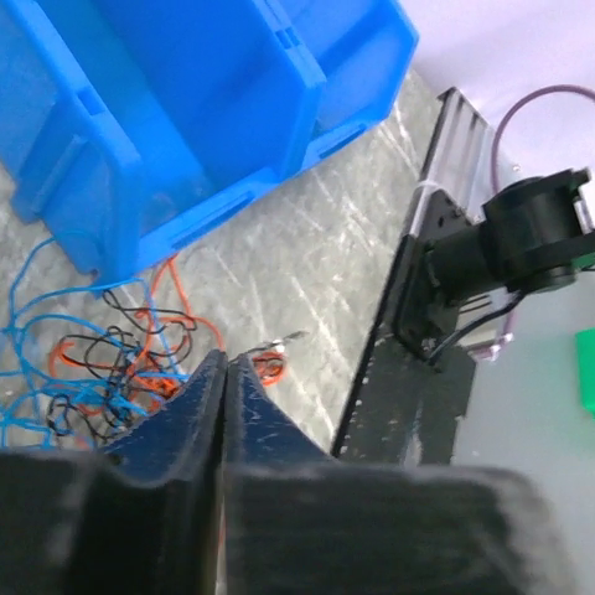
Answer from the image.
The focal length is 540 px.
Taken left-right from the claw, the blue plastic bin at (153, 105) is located 6.6 cm to the left.
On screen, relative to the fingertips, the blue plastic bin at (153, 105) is higher.
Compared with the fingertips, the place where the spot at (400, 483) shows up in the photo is lower.
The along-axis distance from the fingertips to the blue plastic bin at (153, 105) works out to 26.5 cm.
